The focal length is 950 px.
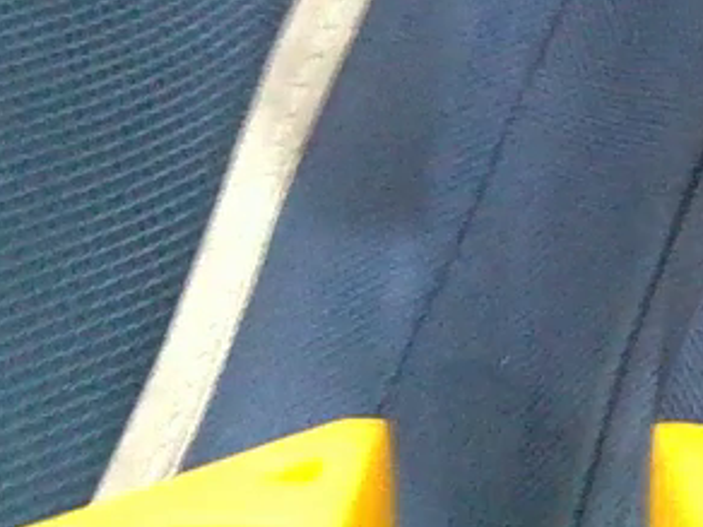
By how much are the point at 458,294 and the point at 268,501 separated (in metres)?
0.064

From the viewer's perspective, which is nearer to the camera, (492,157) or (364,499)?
(364,499)

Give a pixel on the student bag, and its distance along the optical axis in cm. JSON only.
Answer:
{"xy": [540, 87], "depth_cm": 13.6}

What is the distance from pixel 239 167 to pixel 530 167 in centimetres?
4.2

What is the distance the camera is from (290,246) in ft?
0.448

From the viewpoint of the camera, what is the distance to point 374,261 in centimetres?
13.7

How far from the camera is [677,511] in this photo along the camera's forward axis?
0.077m

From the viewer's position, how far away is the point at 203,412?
0.448 ft

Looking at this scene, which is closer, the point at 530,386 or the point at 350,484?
the point at 350,484

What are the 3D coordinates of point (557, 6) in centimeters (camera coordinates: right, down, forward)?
(3.1, -3.9, 13.6)

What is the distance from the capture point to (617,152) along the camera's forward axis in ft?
0.440

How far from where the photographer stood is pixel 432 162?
137mm

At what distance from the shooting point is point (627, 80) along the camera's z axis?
0.134 m

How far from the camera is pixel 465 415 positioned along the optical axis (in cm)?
13.6

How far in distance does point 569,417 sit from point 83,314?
0.221 feet

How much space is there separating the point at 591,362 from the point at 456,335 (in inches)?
0.77

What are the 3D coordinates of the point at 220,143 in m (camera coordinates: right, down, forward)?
(-0.018, -0.017, 0.137)
